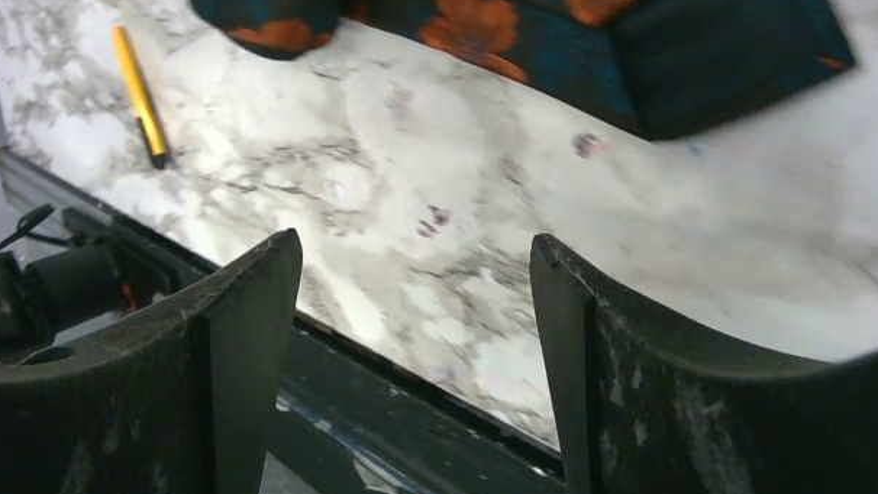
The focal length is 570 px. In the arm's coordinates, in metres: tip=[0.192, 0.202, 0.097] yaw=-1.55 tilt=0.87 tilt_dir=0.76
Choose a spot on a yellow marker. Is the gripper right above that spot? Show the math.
Yellow marker: pixel (151, 131)
Where the gripper would land: (561, 175)
Offset right in the picture ~ -0.297 m
Offset up in the picture ~ -0.015 m, ignoring height (the point only appears above the landing spot because of the viewpoint)
Picture right, in the arm's axes = (cos(yaw), sin(yaw)) = (cos(-1.55), sin(-1.55)) = (0.021, -1.000)
Picture up, in the arm's axes = (-sin(yaw), cos(yaw)) = (1.000, 0.021)
Move = offset right * picture right + offset up * picture up = -0.297 * (0.021, -1.000) + (-0.015) * (1.000, 0.021) = (-0.021, 0.297) m
Goal = tip + move = (0.192, 0.202) + (-0.021, 0.297) = (0.171, 0.499) m
Distance to move = sqrt((-0.021)**2 + 0.297**2) = 0.298 m
Lined up (within 0.02 m)? 0.298 >= 0.02, so no
